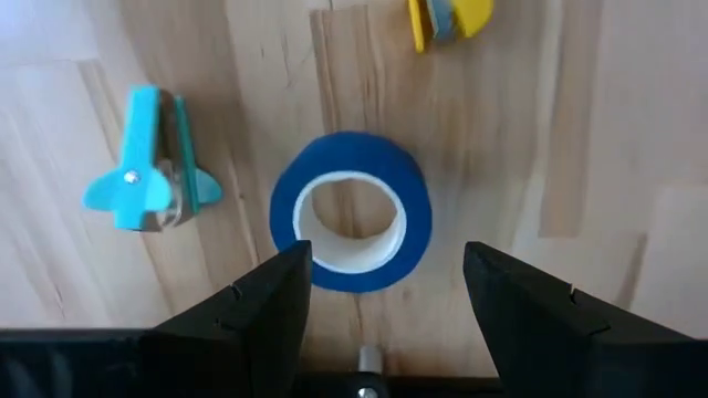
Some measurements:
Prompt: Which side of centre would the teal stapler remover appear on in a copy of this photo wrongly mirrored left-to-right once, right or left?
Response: Right.

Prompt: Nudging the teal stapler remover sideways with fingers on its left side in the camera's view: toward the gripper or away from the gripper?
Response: Toward the gripper.

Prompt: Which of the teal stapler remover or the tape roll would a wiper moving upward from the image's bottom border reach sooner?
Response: The tape roll.

